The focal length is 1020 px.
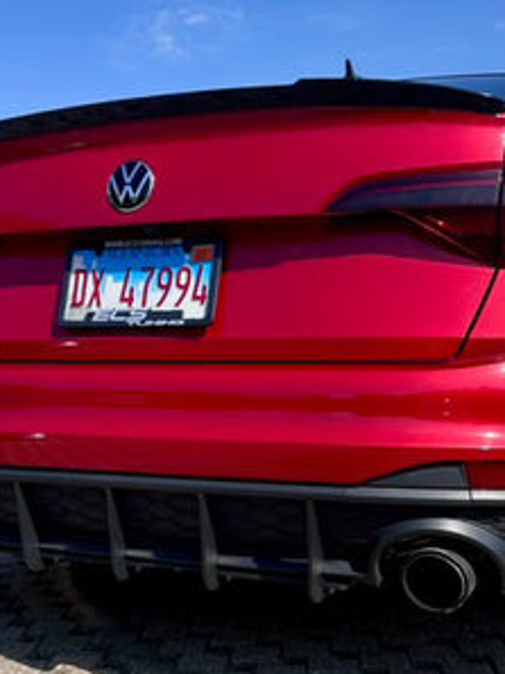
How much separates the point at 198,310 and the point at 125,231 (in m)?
0.29

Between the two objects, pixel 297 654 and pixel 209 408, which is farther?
pixel 297 654

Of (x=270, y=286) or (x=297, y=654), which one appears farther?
(x=297, y=654)

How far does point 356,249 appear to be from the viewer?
230cm

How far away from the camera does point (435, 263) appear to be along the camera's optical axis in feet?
7.37

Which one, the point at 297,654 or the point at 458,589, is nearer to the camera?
the point at 458,589

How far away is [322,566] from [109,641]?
101 centimetres

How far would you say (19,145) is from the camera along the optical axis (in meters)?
2.78

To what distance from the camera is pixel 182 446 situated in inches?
94.3

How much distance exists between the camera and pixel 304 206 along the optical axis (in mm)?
2331

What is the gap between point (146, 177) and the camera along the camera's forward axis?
2542 millimetres

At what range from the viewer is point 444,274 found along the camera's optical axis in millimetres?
2238

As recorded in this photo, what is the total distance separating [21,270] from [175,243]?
49 centimetres

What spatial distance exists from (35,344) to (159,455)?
0.50 m

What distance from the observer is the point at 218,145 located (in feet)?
8.12

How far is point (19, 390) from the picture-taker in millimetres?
2656

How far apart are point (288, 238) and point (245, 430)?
17.8 inches

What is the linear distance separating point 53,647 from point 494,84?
6.79 feet

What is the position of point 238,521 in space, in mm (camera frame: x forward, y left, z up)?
(2404, 33, -440)

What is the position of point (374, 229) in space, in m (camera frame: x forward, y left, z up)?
(2.29, -0.27, 0.23)

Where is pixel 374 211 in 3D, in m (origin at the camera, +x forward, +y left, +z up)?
(2.27, -0.27, 0.27)
